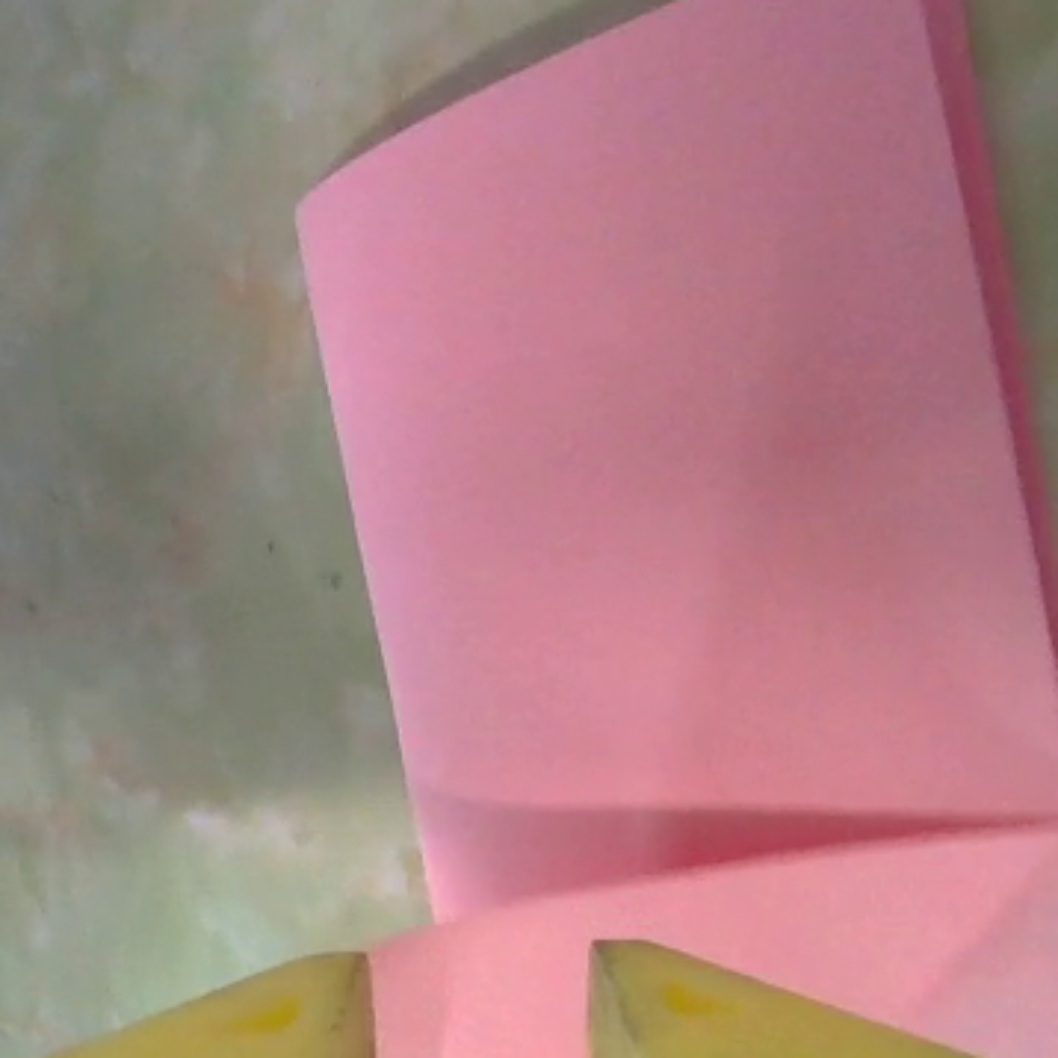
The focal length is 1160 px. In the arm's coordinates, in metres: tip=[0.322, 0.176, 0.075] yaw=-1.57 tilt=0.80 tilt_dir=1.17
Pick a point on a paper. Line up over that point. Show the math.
Paper: at (663, 308)
Where the gripper would land: (834, 786)
Offset right in the image ≈ -0.023 m
Offset up in the image ≈ 0.058 m
Image right, in the arm's axes = (cos(yaw), sin(yaw)) = (cos(-1.57), sin(-1.57)) = (0.001, -1.000)
Image up, in the arm's axes = (-sin(yaw), cos(yaw)) = (1.000, 0.001)
Move = offset right × image right + offset up × image up = -0.023 × (0.001, -1.000) + 0.058 × (1.000, 0.001) = (0.058, 0.023) m
Target = tip + move = (0.322, 0.176) + (0.058, 0.023) = (0.380, 0.199) m
Length of the move = √(0.058² + 0.023²) = 0.062 m
Already lined up (within 0.02 m)? 0.062 ≥ 0.02, so no
